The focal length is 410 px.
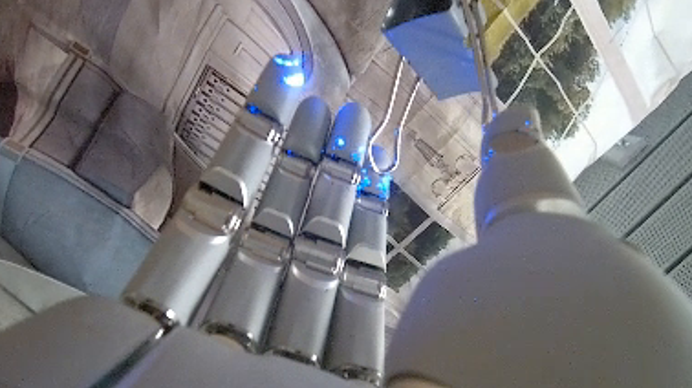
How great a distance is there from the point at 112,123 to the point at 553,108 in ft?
2.131

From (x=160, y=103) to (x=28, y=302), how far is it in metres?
0.356

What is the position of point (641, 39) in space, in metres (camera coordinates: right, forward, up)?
(0.476, 0.723, 0.224)

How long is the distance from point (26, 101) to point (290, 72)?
0.606 metres

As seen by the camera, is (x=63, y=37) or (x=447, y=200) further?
(x=447, y=200)

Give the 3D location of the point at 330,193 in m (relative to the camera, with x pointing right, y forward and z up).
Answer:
(-0.005, 0.136, 0.000)

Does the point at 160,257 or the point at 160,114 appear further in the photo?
the point at 160,114

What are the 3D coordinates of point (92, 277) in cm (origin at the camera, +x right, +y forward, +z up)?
(-37.9, 58.0, -11.5)

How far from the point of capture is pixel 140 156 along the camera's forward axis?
607 millimetres

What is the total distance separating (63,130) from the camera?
1.921 ft

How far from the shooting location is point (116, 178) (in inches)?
24.44

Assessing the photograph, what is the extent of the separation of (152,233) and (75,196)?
0.383 ft

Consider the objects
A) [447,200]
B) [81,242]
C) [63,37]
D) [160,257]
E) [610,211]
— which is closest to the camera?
[160,257]

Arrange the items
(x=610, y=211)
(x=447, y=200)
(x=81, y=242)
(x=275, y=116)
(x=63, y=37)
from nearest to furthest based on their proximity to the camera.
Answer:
(x=275, y=116)
(x=63, y=37)
(x=81, y=242)
(x=447, y=200)
(x=610, y=211)

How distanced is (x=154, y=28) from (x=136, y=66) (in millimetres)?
50

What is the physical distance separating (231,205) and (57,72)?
0.576 meters

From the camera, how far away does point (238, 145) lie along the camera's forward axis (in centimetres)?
12.3

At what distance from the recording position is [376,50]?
61.2 centimetres

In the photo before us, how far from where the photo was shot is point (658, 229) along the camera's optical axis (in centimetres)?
140.8

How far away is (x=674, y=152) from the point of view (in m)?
1.535

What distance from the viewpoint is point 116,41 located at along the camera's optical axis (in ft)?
1.729

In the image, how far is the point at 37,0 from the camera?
0.520m
